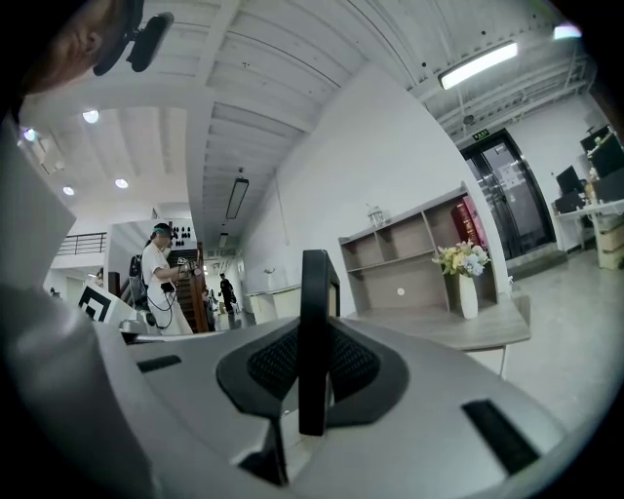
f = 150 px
**Please report the distance between the lens and point <448, 279>.**
Roughly 586mm from the viewpoint.

**For this image, determine the depth of point <243, 162>.**
1903mm.

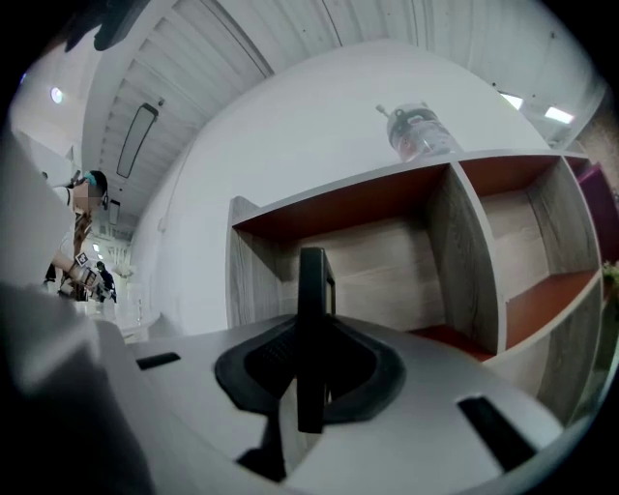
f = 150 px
**Please report the distance between the lens and point <206, 218>.**
Roughly 503mm from the viewpoint.

**For this image, determine the depth of point <316, 165>.**
342mm.

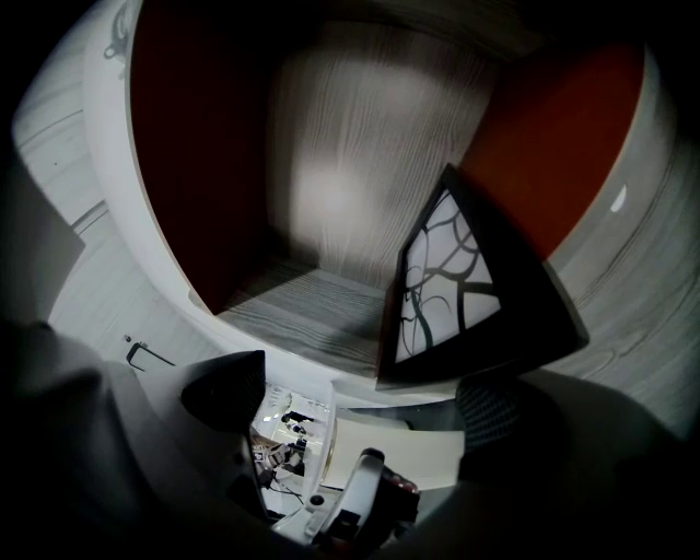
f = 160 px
**Please report the distance between the lens and point <333, 275>.**
Roughly 251mm from the viewpoint.

**For this image, determine the depth of point <373, 372>.**
168mm.

